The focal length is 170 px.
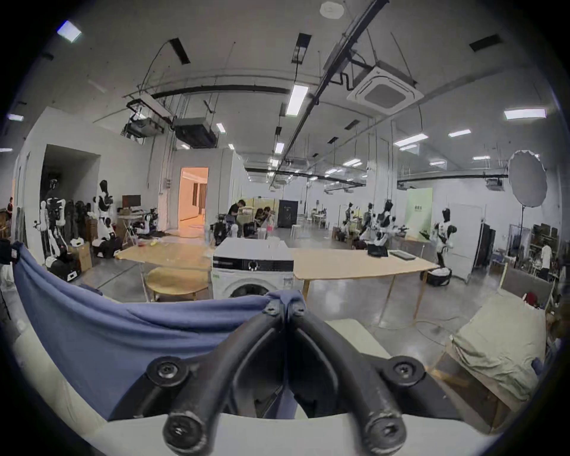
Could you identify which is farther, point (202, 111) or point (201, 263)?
point (202, 111)

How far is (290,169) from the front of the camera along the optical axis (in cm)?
802.1

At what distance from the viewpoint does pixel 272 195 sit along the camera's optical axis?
801.0cm

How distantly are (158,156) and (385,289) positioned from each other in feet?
24.061

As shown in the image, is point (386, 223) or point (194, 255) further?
point (386, 223)

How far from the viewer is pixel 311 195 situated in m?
7.708

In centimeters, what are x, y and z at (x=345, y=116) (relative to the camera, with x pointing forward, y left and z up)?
(568.9, -248.0, 461.3)

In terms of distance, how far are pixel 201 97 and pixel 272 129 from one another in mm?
3862

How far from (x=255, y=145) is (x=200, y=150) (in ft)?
10.578

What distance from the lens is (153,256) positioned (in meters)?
1.152

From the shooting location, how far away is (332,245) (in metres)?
5.417

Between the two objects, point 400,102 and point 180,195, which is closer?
point 400,102

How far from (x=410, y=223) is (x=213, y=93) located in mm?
7729

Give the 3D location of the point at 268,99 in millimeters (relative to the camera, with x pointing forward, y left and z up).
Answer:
(5098, 598, 4791)

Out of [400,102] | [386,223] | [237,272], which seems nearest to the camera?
[237,272]

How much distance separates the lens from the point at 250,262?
113.0cm

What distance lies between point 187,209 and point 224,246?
19.807 feet

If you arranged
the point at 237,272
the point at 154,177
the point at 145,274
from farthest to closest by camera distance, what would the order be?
1. the point at 154,177
2. the point at 145,274
3. the point at 237,272

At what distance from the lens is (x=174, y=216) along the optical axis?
5463mm

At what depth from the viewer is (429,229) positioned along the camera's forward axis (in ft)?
10.439

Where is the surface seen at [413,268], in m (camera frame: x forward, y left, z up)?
(1.401, -1.341, -0.417)

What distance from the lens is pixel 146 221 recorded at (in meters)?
2.750

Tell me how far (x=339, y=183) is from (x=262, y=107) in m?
4.777
